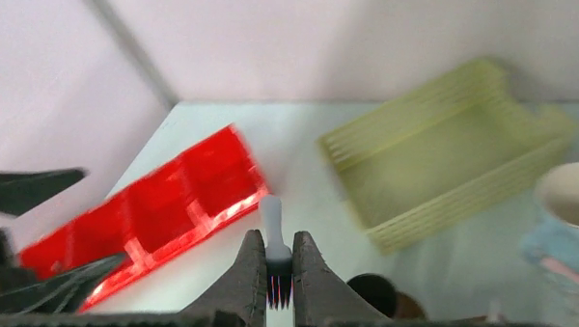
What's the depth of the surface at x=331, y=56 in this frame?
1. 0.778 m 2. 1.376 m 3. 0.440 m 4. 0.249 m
1
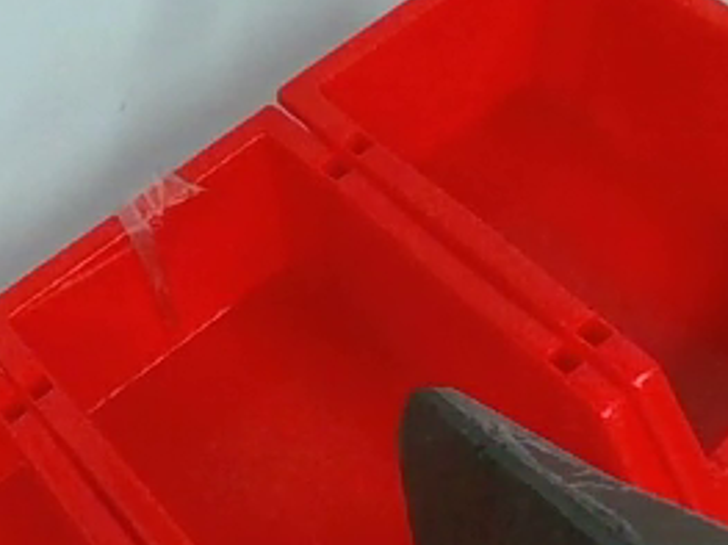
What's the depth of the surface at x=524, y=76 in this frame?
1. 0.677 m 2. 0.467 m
2
